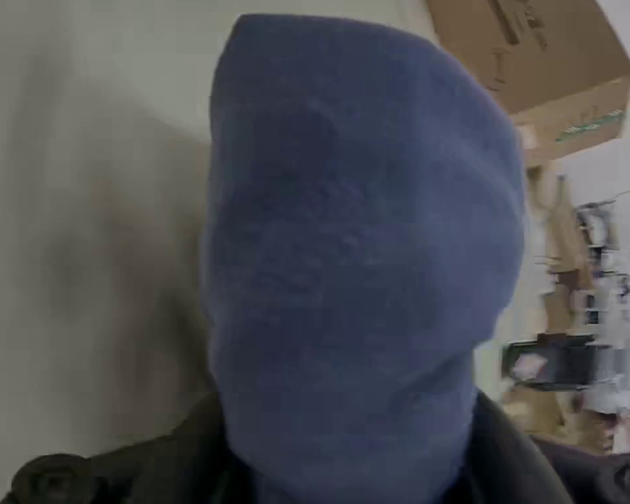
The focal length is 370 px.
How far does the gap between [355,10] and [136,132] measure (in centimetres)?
40.0

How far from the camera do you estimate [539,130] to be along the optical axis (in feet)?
3.008

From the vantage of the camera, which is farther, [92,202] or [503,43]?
[503,43]

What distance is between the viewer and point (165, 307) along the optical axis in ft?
0.542

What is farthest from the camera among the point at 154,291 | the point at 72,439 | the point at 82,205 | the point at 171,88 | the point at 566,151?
the point at 566,151

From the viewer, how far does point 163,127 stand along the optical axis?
177 millimetres

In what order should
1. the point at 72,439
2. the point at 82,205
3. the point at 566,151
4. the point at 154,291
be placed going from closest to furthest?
the point at 72,439 → the point at 82,205 → the point at 154,291 → the point at 566,151

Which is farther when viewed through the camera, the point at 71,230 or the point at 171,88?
the point at 171,88

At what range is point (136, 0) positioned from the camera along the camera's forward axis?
16.6cm

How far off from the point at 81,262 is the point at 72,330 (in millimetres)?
28

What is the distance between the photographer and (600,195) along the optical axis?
8.078ft

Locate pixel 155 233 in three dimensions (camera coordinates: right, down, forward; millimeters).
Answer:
(-75, -6, 167)

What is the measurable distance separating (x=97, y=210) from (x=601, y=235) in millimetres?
2974

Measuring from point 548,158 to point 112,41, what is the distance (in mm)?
1391

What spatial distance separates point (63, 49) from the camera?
13.2 cm

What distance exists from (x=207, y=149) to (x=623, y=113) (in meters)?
1.237

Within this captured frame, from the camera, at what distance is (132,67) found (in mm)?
164

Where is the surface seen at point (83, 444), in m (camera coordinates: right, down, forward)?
(-0.092, 0.081, 0.122)

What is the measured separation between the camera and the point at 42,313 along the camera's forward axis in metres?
0.121

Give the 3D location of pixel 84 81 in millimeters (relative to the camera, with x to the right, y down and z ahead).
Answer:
(-110, -74, 142)

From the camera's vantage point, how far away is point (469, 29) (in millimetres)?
891

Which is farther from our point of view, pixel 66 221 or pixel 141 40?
pixel 141 40

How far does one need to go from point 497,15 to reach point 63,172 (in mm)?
1138
